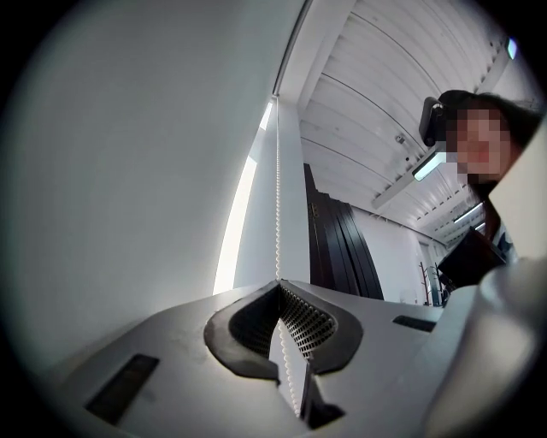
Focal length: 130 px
Is the surface at (354, 154) less than 0.67 m out from the lens? no
How long would a straight line from the surface at (373, 203) to the surface at (354, 154) be? Tell me briefly. 1.12 m
depth check: the surface at (344, 184) beyond the surface at (299, 303)? yes
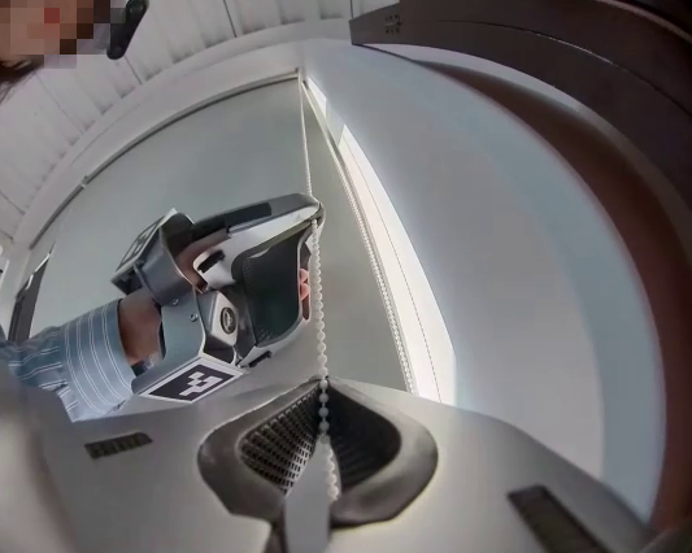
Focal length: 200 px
Is the surface at (259, 251) less than 0.056 m out from the lens? no
How long would a straight line from the surface at (214, 303) to the surface at (274, 209) be? Tell me briefly. 0.08 m
depth check: the surface at (303, 209) beyond the surface at (191, 309)? yes
